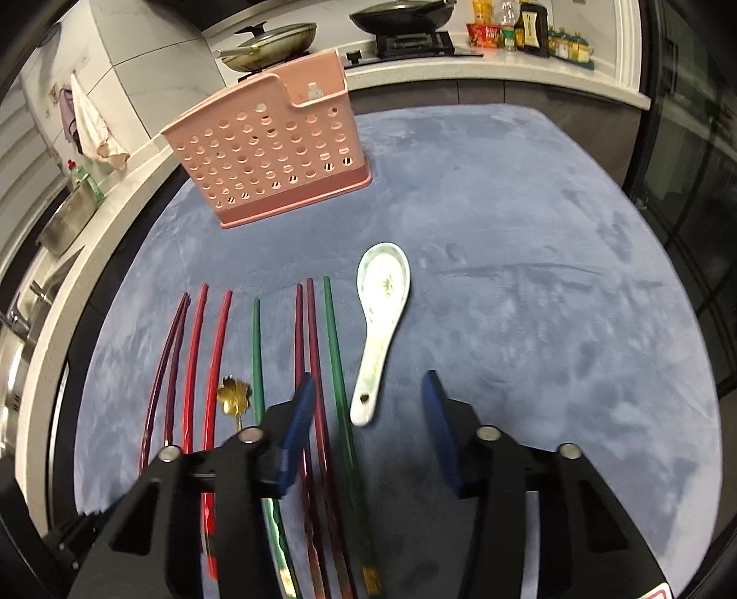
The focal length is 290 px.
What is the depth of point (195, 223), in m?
0.335
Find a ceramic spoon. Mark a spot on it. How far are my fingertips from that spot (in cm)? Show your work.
Where the fingertips would meet: pixel (372, 388), depth ≈ 12.9 cm
Ceramic spoon: pixel (385, 286), depth ≈ 19.2 cm
Forward = object depth − fingertip depth = 19.2 − 12.9 = 6.3 cm
Right of the fingertips ≈ 0.9 cm
Down from the fingertips ≈ -5.2 cm
Distance = √(forward² + right² + down²) = √(6.3² + 0.9² + (-5.2)²) = 8.2 cm
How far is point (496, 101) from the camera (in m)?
0.510
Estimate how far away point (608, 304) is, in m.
0.157
